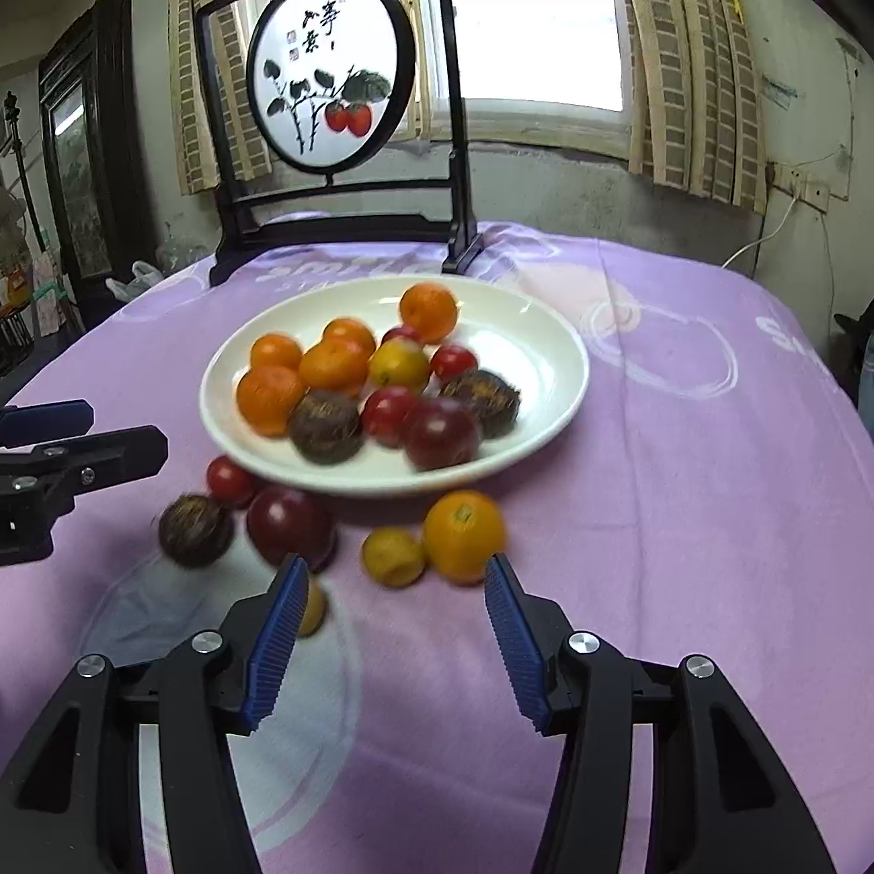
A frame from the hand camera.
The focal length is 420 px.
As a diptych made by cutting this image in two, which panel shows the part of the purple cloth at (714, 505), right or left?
Right
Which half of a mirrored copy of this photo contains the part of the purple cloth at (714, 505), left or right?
Left
